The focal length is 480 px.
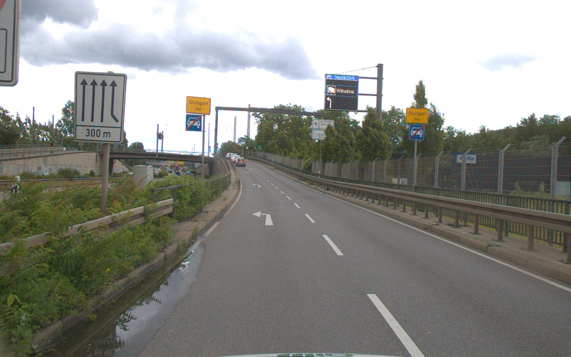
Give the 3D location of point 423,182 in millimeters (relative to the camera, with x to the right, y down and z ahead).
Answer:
(6174, 304, 22277)

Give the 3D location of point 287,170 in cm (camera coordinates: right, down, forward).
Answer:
(-34, -74, 6658)

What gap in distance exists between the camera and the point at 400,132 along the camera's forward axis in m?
22.3

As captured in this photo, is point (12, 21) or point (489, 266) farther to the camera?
point (489, 266)

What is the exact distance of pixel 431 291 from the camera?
6673mm

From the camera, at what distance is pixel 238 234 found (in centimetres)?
1230

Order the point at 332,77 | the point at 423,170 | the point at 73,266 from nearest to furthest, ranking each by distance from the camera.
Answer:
1. the point at 73,266
2. the point at 423,170
3. the point at 332,77

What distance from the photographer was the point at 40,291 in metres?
4.27

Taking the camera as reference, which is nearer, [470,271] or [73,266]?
[73,266]

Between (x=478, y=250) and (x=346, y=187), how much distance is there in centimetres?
2405

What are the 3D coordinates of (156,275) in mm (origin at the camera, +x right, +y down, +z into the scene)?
(-2238, 1587, 8039)

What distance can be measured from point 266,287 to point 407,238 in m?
6.29

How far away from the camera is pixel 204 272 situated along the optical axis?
25.3 feet

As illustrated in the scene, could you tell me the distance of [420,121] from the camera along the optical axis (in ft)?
63.7

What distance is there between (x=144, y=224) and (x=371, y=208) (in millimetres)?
14255

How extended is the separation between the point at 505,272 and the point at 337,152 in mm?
29545

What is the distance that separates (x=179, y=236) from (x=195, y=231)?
940 millimetres

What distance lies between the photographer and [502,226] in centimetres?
1264

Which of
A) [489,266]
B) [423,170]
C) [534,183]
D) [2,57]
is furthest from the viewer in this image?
[423,170]

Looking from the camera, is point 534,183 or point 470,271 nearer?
point 470,271

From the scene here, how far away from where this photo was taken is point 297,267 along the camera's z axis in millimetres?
8183

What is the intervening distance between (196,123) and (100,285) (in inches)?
493

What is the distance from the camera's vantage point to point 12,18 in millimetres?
4878
